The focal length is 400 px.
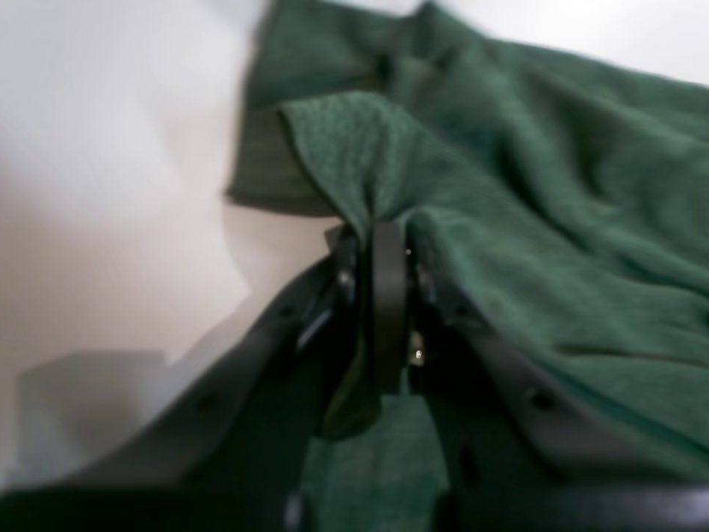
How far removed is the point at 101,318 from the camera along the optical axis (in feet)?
0.52

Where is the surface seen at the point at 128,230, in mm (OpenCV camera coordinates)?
(-88, -14, 163)

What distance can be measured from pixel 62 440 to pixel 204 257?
82mm

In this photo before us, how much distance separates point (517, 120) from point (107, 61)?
0.17 metres

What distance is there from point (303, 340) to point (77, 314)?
123 millimetres

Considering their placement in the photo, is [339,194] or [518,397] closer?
[518,397]

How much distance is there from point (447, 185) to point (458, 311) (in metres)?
0.08

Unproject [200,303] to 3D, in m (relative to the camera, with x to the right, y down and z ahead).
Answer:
(-0.060, 0.015, 0.160)

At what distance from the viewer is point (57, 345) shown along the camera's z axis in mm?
155

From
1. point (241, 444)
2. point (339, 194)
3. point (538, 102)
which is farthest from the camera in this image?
point (538, 102)

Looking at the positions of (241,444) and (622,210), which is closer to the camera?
(241,444)

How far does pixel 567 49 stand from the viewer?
0.623 feet

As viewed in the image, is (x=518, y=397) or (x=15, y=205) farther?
(x=15, y=205)

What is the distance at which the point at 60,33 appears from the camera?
0.18 metres

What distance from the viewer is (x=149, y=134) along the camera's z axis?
0.17 m

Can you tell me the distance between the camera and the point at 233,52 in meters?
0.18

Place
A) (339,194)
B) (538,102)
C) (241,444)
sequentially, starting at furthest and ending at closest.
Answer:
(538,102) → (339,194) → (241,444)

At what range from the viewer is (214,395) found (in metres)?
0.07

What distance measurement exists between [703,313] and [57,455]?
0.26 m

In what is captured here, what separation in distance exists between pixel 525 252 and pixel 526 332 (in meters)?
0.03

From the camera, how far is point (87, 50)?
0.576 ft

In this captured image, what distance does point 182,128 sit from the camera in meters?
0.17

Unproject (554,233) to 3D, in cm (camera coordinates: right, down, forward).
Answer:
(8.1, -1.3, 15.7)
